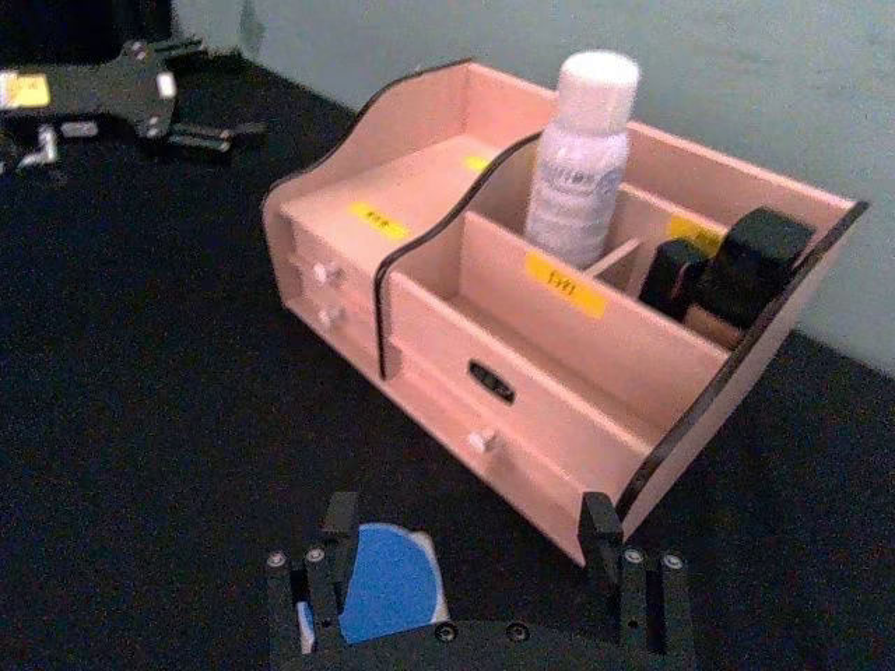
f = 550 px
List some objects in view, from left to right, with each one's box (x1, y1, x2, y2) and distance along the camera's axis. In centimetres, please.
1. pink wooden desk organizer: [263, 62, 866, 563], 30.0 cm
2. blue round object: [340, 523, 439, 643], 20.9 cm
3. white bottle: [524, 50, 639, 268], 25.7 cm

